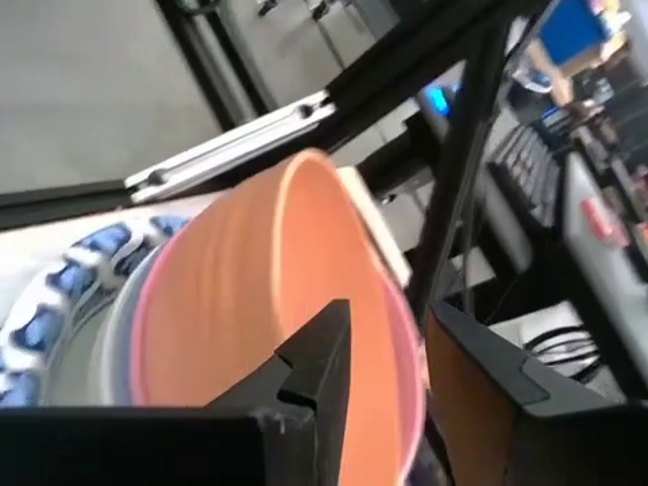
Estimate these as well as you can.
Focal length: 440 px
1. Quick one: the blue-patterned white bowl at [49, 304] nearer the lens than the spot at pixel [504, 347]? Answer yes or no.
no
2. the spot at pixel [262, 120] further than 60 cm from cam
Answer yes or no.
no
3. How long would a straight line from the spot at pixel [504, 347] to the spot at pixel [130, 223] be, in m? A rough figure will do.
I'd say 0.19 m.
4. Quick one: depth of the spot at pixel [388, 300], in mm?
Maybe 227 mm.
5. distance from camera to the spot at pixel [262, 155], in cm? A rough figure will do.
Maybe 33 cm.
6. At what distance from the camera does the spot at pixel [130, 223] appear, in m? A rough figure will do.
I'd estimate 0.22 m.
